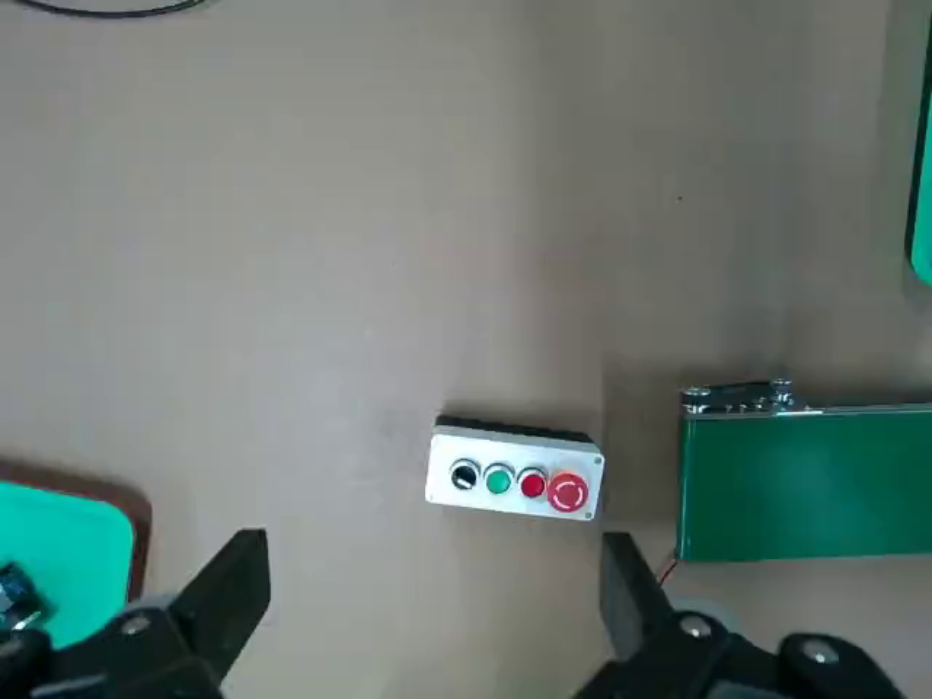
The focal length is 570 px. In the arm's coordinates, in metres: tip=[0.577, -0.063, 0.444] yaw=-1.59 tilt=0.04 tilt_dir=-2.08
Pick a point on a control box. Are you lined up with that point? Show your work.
Control box: at (513, 472)
Where the gripper would land: (454, 345)
Error right in the picture ~ 0.056 m
Error up in the picture ~ -0.116 m
Picture right, in the arm's axes = (cos(yaw), sin(yaw)) = (cos(-1.59), sin(-1.59)) = (-0.019, -1.000)
Picture up, in the arm's axes = (-sin(yaw), cos(yaw)) = (1.000, -0.019)
Move = error right * picture right + error up * picture up = 0.056 * (-0.019, -1.000) + (-0.116) * (1.000, -0.019) = (-0.117, -0.054) m
Target = tip + move = (0.577, -0.063) + (-0.117, -0.054) = (0.460, -0.117) m
Length of the move = sqrt((-0.117)**2 + (-0.054)**2) = 0.129 m
Lined up (within 0.02 m)? 0.129 >= 0.02, so no
